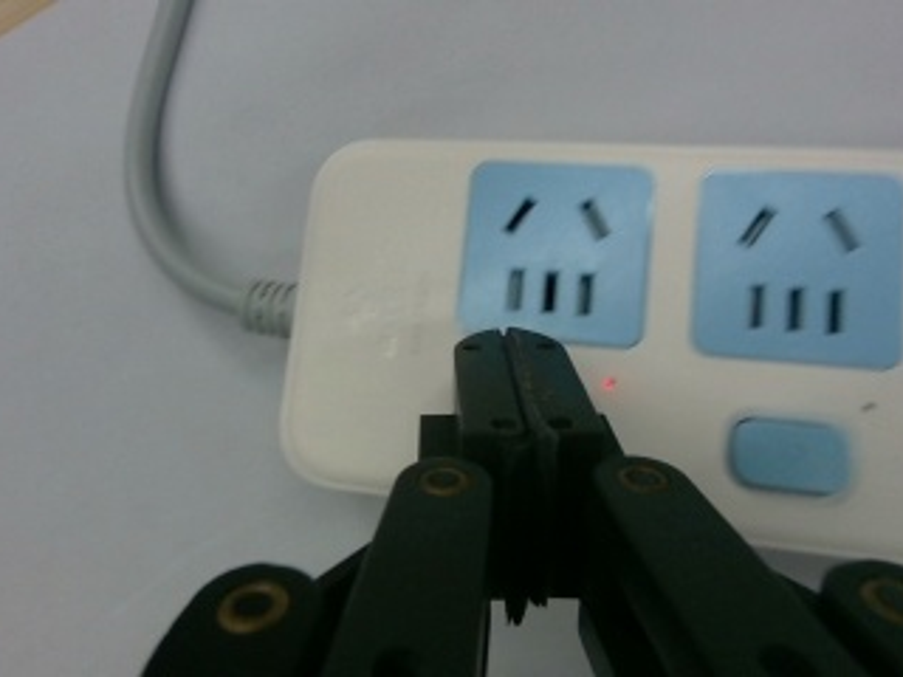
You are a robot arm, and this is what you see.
Suppose the gripper picks items starting from the bottom of the frame and working up. Which of the blue switch or the power strip does it pick first? Answer in JSON. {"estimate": "the blue switch"}
Pulling the blue switch to centre it in the picture: is the leading edge its left or right side? Answer in JSON. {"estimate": "left"}
